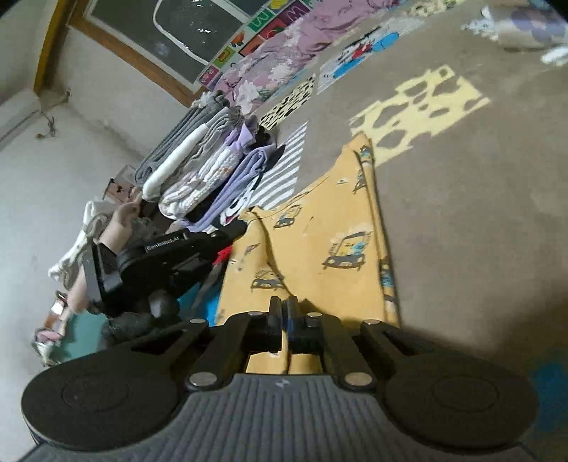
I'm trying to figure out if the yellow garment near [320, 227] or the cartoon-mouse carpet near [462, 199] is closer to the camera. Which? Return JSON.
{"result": "cartoon-mouse carpet"}

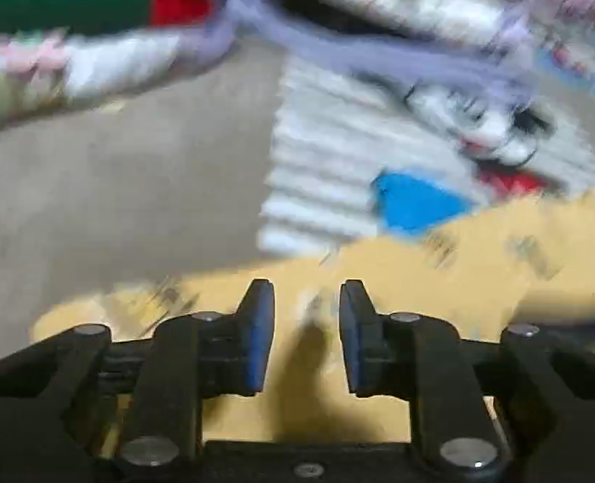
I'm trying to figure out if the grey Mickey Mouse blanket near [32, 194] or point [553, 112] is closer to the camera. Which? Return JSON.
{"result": "grey Mickey Mouse blanket near [32, 194]"}

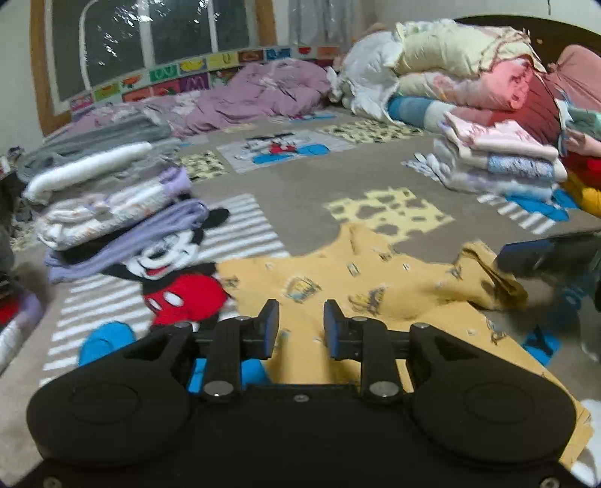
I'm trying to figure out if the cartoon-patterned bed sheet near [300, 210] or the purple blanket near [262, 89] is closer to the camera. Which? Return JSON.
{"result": "cartoon-patterned bed sheet"}

